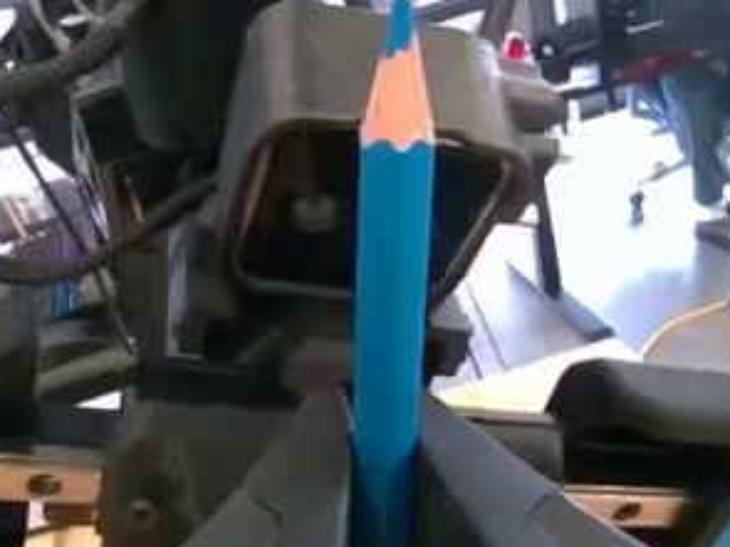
The distance between the lens and the surface at (310, 340) is 0.160 m.
The extra depth of the surface at (520, 261) over the surface at (53, 441) is 3.071 m.
The distance between the lens and the surface at (65, 503) is 0.152 m.
The distance between the camera and the surface at (293, 533) comes out to 0.067 m.
As the crow flies, the surface at (407, 508) to the surface at (293, 533) is 0.022 m.
The distance between the lens and the surface at (298, 511) is 0.070 m.
The surface at (407, 508) has a depth from the camera of 0.086 m.
The distance separating the surface at (53, 441) and the surface at (298, 511) is roughly 0.098 m.
